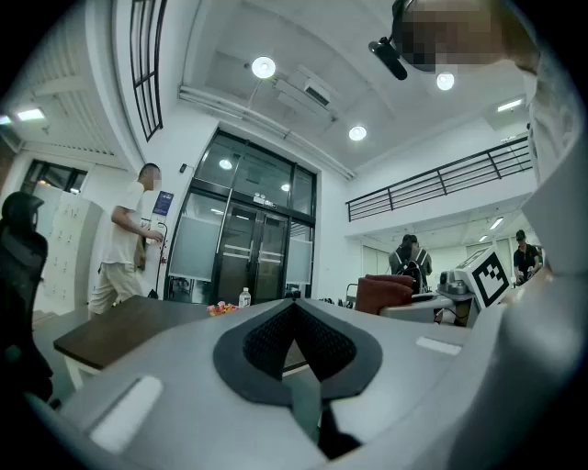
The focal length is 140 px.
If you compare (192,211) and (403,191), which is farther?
(403,191)

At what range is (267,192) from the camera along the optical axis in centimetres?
377.1

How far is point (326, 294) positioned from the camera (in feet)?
12.240

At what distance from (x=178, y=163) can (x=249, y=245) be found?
237.8 cm

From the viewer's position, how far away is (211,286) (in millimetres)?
2498

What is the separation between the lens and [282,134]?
11.806 feet

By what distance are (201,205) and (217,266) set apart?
54.85 inches

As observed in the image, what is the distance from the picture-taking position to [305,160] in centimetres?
432.1

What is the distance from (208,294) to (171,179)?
2478mm

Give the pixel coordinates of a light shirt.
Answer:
(124, 243)

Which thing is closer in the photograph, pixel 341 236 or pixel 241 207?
pixel 241 207

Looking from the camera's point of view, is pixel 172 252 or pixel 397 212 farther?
pixel 397 212

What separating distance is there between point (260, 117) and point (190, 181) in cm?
240.2

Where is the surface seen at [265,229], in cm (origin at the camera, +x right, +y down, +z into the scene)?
(-69.1, -3.6, 345.2)

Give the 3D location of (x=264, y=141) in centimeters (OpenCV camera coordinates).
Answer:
(-85.8, -263.9, 362.1)

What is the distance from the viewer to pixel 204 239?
2631 millimetres

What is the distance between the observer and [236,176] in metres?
3.287

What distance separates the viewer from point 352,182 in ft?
17.061
